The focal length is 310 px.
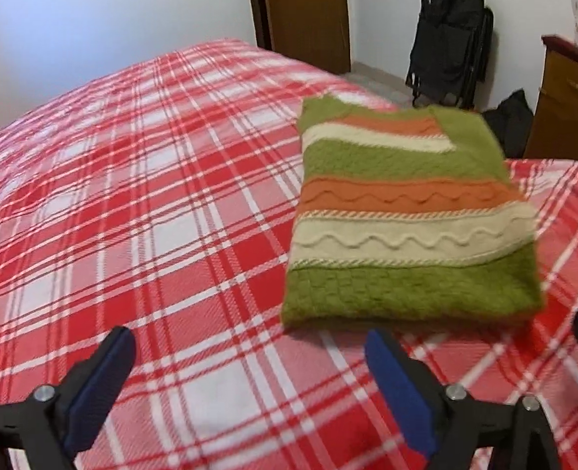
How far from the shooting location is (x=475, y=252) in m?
0.187

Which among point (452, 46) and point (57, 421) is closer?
point (57, 421)

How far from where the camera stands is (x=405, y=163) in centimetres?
24.6

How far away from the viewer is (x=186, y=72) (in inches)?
28.67

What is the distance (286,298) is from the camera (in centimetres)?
19.3

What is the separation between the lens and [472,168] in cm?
22.9

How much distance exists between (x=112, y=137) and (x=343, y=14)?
2626mm

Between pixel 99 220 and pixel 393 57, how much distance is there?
261.4cm

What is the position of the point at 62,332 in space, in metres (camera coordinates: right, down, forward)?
(-0.195, 0.085, 0.201)

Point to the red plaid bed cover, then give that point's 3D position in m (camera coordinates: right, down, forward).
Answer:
[108,215], at (-0.209, -0.025, 0.309)

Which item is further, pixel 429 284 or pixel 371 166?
pixel 371 166

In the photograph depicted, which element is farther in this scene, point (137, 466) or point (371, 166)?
point (371, 166)

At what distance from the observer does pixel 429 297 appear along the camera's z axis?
175 millimetres

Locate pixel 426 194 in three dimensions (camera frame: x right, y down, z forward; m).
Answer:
(0.109, -0.032, 0.221)

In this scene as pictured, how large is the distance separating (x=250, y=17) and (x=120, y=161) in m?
2.246

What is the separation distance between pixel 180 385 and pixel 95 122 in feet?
2.083

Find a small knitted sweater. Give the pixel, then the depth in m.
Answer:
(401, 215), 0.212 m

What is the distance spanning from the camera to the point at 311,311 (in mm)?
184

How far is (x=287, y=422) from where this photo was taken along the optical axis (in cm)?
16.0
